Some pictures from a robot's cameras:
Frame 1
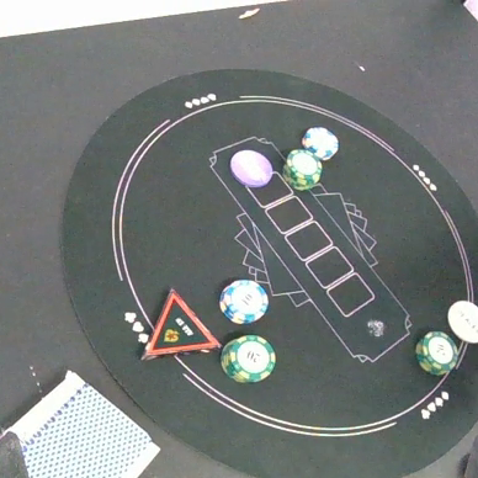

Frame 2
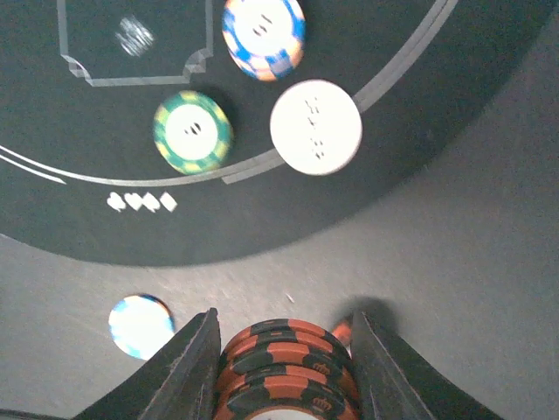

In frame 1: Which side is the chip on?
Right.
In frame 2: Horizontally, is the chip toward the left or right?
Left.
